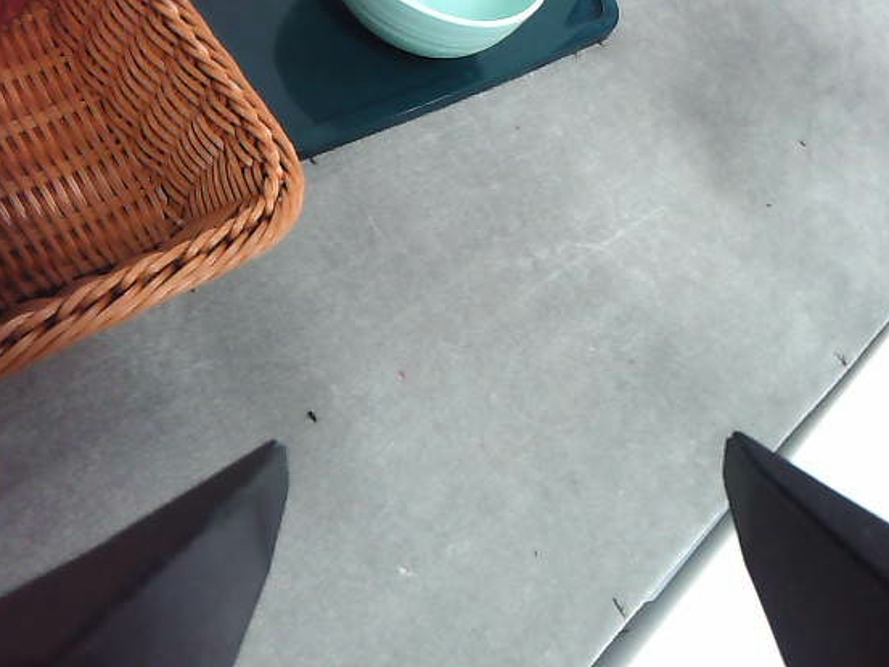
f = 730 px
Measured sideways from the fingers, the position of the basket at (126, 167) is 15.7 cm to the left.
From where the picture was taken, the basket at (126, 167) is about 29.9 cm away.
